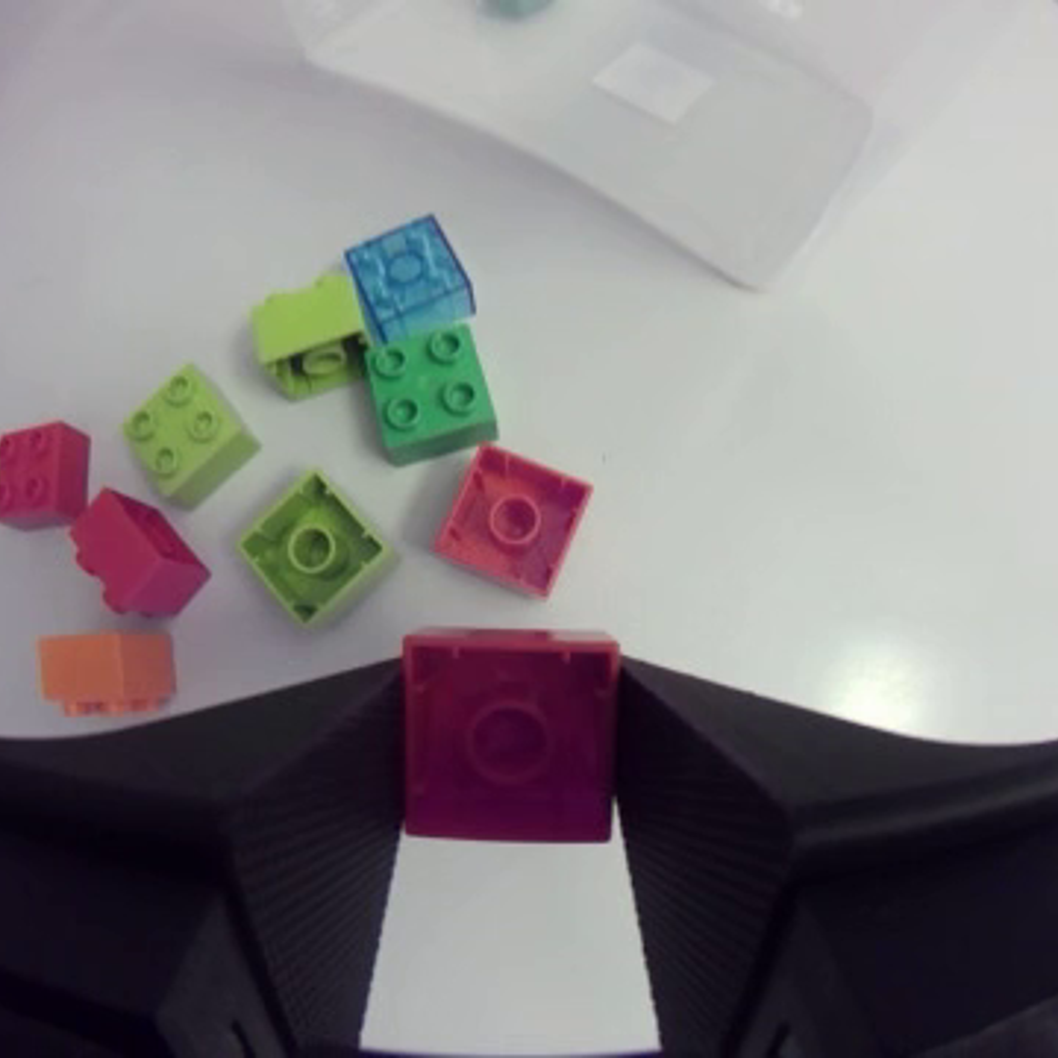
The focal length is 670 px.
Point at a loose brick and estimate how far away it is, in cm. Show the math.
Pixel: (318, 551)
Edges: (268, 589), (353, 512)
Size in the image = √((353 − 268)² + (589 − 512)²) = 115 px
Physical size ≈ 3.2 cm
Distance from the camera = focal length × physical size / size in the image = 670 × 3.2 / 115 = 18.6 cm
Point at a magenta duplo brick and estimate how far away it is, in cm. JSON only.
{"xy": [509, 733], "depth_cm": 9.2}
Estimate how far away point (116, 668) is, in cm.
15.4
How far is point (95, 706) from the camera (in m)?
0.156
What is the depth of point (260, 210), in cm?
22.3
